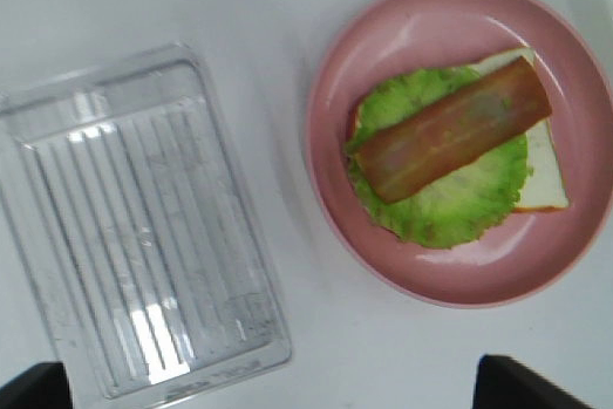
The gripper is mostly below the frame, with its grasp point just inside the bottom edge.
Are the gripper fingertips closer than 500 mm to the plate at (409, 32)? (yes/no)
Yes.
